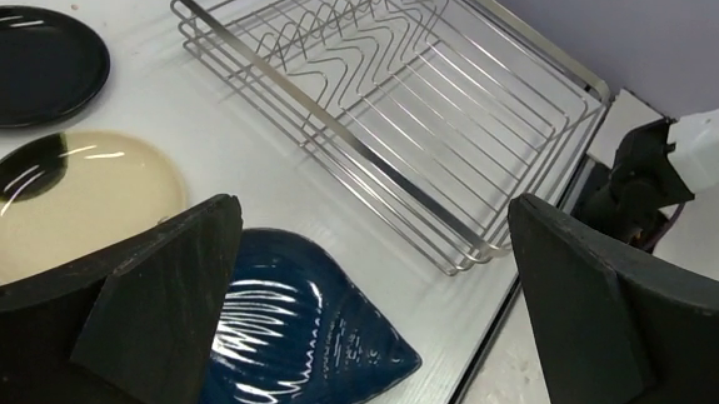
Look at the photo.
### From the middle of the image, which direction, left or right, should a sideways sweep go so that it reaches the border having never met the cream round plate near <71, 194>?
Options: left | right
right

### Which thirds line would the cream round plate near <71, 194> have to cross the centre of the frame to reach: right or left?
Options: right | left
right

